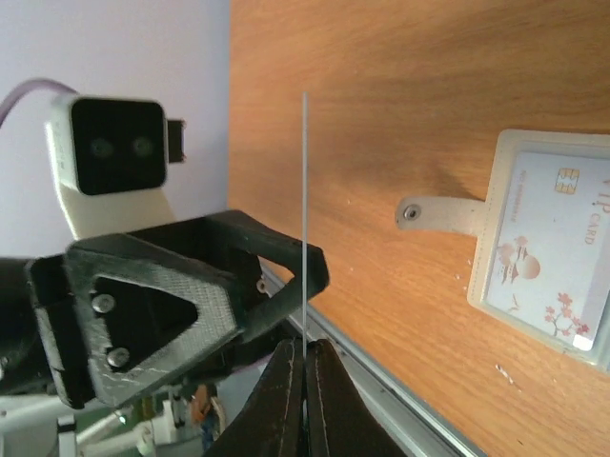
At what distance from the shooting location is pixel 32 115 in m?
0.566

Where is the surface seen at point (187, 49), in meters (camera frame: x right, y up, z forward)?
(-0.197, 0.304, 0.639)

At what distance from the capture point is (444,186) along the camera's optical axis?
0.243m

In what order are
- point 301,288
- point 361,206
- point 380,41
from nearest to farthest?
point 301,288, point 380,41, point 361,206

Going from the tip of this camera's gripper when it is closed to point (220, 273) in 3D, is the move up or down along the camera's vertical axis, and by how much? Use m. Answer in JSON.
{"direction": "up", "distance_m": 0.019}

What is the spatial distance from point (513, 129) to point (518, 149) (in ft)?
0.043

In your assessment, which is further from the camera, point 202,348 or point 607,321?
point 607,321

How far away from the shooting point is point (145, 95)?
62.9 centimetres

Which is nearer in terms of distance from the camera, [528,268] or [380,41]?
[528,268]

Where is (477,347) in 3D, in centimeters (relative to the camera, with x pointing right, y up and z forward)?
(10.8, -7.4, 22.8)

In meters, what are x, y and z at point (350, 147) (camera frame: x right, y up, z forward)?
(0.042, 0.069, 0.331)

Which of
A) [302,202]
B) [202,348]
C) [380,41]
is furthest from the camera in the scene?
[302,202]

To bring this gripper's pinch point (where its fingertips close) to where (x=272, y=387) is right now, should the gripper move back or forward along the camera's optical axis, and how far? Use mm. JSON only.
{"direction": "back", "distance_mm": 27}

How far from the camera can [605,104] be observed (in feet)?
0.531

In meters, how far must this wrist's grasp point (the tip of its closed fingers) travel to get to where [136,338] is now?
0.082

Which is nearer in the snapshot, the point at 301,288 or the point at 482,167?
the point at 301,288

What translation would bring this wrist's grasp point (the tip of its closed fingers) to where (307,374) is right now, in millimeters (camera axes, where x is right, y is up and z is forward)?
(0, 4, -20)

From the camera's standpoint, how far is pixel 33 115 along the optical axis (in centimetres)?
56.7

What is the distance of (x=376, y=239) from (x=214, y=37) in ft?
1.743

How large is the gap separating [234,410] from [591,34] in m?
0.738

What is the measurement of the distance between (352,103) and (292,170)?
0.132 meters

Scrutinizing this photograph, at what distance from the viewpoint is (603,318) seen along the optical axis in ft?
0.532

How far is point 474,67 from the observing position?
0.217 m

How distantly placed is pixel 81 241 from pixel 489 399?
9.21 inches

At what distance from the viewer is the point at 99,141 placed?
0.159 metres

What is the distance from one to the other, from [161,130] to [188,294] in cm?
9.9

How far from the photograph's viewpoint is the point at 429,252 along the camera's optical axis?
25.8 centimetres
